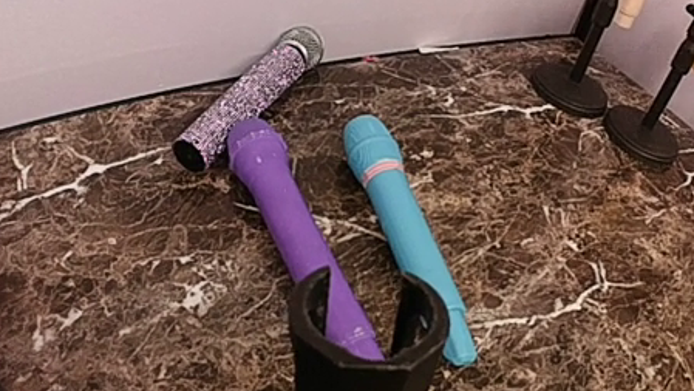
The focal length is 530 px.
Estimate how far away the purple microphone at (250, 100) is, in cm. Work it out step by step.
True size ≈ 3.6 cm
Edge pixels: (234, 84), (261, 112)
Size in pixels = √((261 − 234)² + (112 − 84)²) = 39 px
Distance from the camera = focal length × true size ÷ size in pixels = 530 × 3.6 ÷ 39 = 48.9 cm
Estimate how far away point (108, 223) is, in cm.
37.5
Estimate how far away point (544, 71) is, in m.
0.673
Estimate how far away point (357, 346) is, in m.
0.319
